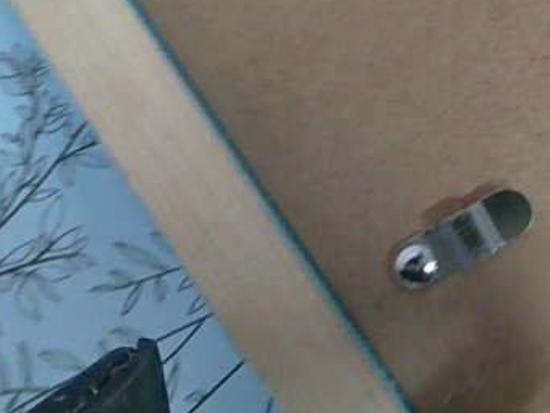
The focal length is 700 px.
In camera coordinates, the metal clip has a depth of 115 mm.
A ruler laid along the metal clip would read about 25 mm.
